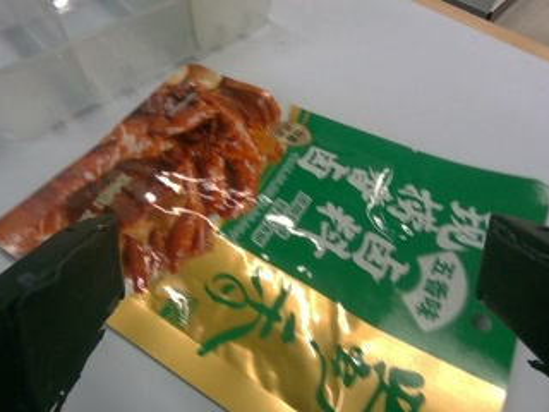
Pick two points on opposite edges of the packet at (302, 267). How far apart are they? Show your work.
True span ≈ 23.0 cm
Edge pixels: (52, 182), (513, 339)
Span in the image = √((513 − 52)² + (339 − 182)²) = 487 px
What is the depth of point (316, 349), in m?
0.15
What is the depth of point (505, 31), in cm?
33.7
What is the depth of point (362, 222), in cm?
18.2
